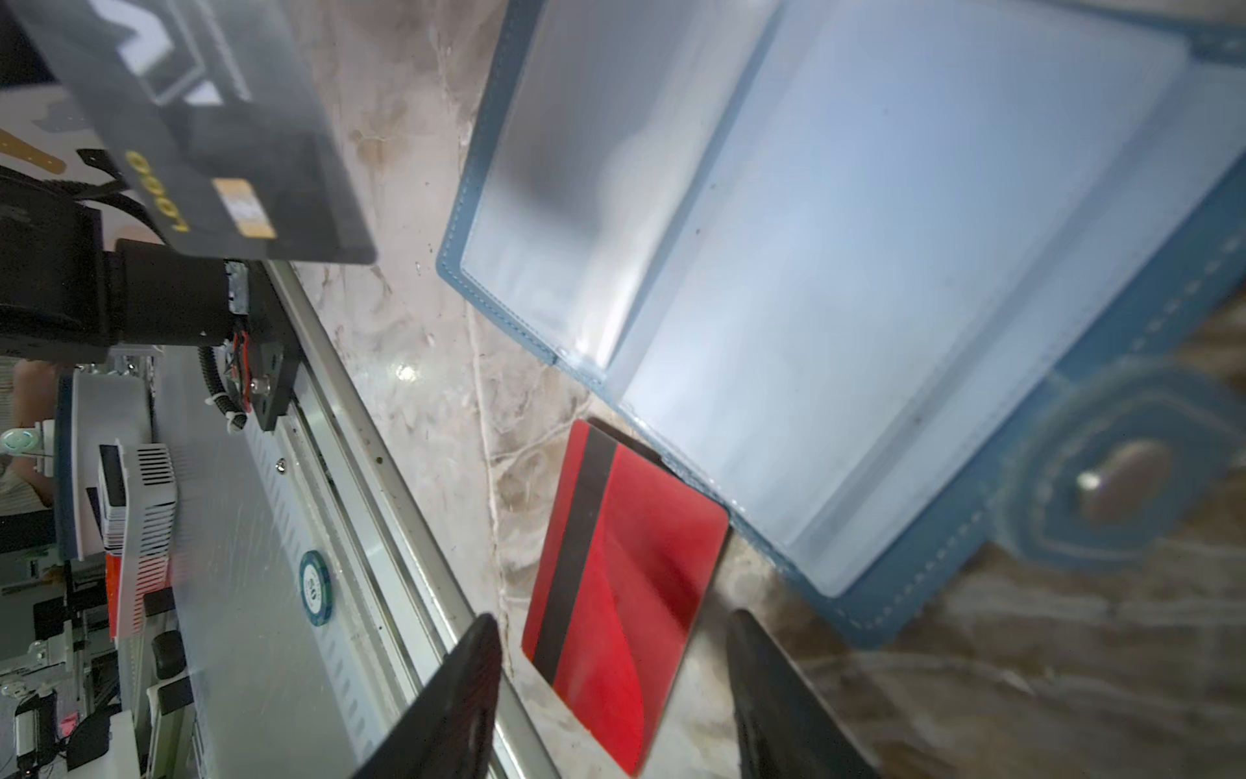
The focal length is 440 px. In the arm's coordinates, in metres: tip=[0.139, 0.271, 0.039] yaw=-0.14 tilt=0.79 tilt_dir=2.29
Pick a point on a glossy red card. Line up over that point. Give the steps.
Glossy red card: at (626, 573)
Going straight down, the gripper lands at: (676, 594)
Error right in the image ≈ -0.016 m
Error up in the image ≈ 0.002 m
Image right, in the arm's axes = (cos(yaw), sin(yaw)) = (cos(-0.14), sin(-0.14)) = (0.990, -0.140)
Image up, in the arm's axes = (-sin(yaw), cos(yaw)) = (0.140, 0.990)
Move = error right × image right + error up × image up = -0.016 × (0.990, -0.140) + 0.002 × (0.140, 0.990) = (-0.016, 0.004) m
New position = tip + move = (0.139, 0.271) + (-0.016, 0.004) = (0.123, 0.275) m
Length of the move = √((-0.016)² + 0.004²) = 0.016 m
Lined up already (within 0.02 m)? 0.016 < 0.02, so yes
